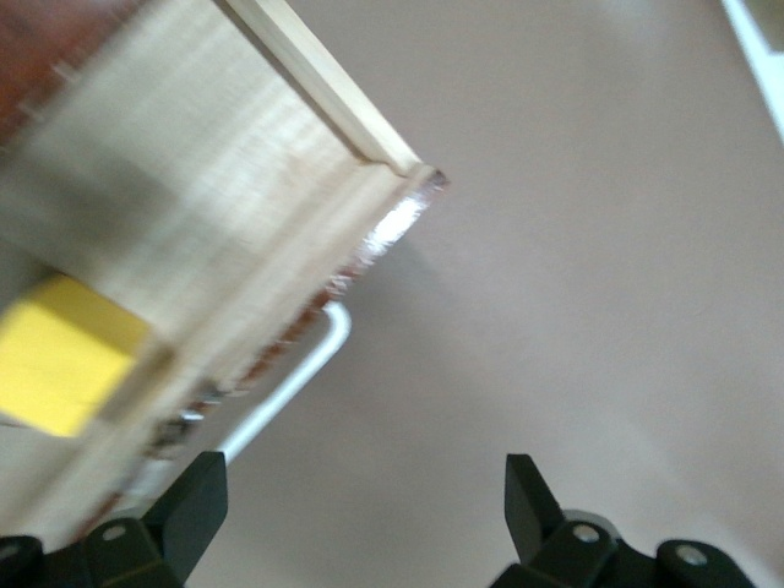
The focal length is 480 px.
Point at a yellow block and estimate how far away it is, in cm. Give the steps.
Pixel: (69, 343)
Opposite edges: (20, 419), (95, 293)
Size in pixels = sqrt((95 - 20)^2 + (419 - 293)^2) = 147 px
True size ≈ 6.7 cm
Depth = focal length * true size / size in pixels = 480 * 6.7 / 147 = 21.9 cm
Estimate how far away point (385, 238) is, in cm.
22.1
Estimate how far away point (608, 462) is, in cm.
55.5
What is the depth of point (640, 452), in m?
0.565
